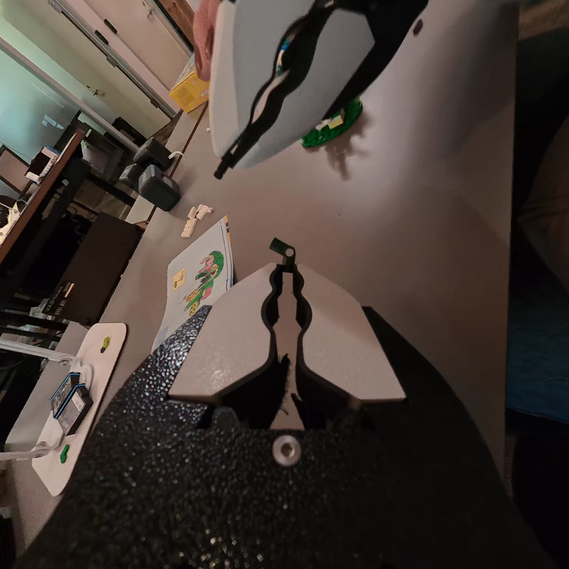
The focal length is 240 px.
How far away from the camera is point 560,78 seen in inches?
10.73

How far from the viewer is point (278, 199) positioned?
287 millimetres

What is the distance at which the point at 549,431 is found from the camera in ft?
0.415

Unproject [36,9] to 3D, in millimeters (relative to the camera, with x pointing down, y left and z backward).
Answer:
(-3404, 3067, -2950)

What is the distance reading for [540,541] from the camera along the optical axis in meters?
0.112

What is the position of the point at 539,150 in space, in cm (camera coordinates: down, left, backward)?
(-13.3, -25.3, -23.6)

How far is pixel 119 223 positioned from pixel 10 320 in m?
1.549

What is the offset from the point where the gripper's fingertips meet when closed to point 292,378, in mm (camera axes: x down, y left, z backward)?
(83, -5, -43)

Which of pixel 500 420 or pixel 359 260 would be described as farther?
pixel 359 260

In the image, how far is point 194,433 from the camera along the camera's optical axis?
54mm

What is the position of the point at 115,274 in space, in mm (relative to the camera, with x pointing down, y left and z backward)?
(-22, 395, -557)

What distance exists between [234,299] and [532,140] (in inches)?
13.69

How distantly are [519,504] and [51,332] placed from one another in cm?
267.7

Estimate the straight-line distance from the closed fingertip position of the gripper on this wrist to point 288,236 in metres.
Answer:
0.116

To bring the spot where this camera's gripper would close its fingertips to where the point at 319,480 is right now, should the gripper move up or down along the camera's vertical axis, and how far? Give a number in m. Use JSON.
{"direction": "down", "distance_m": 0.047}

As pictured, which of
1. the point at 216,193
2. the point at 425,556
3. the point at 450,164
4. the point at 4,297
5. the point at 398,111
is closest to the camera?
the point at 425,556

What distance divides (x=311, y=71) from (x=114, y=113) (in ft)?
19.047

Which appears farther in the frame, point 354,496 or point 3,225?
point 3,225

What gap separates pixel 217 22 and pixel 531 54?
1.427 feet

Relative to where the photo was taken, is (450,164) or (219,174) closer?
(219,174)

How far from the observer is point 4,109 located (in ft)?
8.546

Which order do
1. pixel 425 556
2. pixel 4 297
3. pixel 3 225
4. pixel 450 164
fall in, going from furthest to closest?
1. pixel 3 225
2. pixel 4 297
3. pixel 450 164
4. pixel 425 556

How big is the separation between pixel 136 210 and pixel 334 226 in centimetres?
59.3

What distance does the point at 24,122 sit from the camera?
2727 millimetres

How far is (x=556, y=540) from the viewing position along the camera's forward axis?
0.109m

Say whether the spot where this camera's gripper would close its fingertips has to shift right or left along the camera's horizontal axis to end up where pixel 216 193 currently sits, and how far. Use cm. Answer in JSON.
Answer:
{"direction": "left", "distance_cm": 11.1}

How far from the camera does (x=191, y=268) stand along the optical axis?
0.342 m
